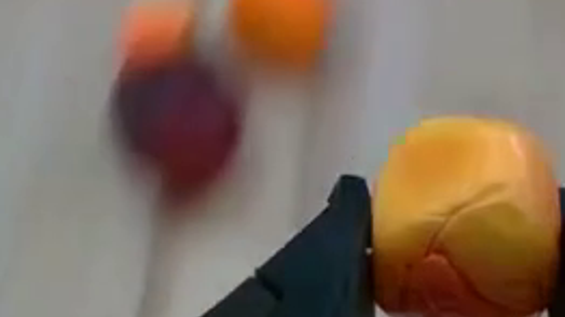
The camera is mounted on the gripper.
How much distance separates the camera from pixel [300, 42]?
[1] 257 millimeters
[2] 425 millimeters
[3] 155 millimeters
1
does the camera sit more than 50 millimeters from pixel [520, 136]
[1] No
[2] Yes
2
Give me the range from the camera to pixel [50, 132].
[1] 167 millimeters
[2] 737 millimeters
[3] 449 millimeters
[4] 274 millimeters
4
